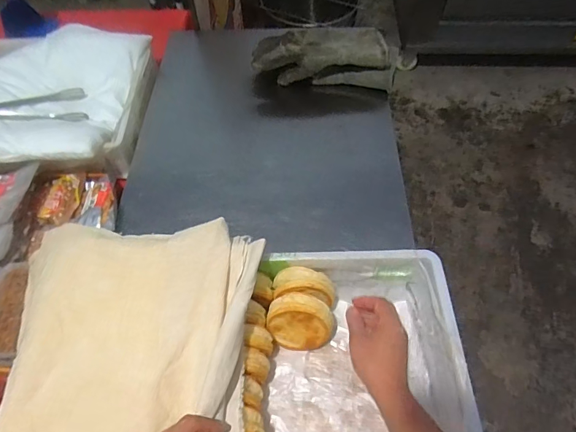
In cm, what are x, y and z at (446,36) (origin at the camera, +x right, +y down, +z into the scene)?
(83.7, -94.5, 211.9)

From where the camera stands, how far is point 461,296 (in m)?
1.592

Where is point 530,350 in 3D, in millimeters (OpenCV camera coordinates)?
(880, 487, 1460)

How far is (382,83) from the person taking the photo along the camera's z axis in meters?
0.972

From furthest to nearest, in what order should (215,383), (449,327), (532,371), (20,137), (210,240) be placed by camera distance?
(532,371) > (20,137) > (210,240) > (449,327) > (215,383)

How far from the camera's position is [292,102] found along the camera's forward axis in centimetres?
100.8

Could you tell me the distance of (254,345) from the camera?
58.6 centimetres

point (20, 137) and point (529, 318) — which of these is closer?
point (20, 137)

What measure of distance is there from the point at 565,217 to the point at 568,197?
0.369 feet

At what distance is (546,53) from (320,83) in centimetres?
185.4

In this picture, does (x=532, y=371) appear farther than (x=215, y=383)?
Yes

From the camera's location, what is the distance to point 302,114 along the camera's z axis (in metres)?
1.014

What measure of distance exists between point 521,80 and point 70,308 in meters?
2.436

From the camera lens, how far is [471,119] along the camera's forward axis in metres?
2.065

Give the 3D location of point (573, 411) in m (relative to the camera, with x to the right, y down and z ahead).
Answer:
(0.950, 0.649, 1.336)

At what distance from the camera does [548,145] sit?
1.959 metres

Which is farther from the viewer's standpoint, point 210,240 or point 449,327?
point 210,240

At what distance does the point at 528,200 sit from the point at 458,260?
0.469 m

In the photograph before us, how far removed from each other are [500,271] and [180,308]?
4.820 ft

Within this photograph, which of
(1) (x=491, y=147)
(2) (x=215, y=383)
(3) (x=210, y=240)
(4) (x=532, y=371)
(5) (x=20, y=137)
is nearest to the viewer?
(2) (x=215, y=383)

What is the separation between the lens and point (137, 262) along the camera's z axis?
2.017 ft

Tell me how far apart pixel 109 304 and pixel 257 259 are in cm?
22.8

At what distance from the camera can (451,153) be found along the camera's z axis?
196.9 centimetres
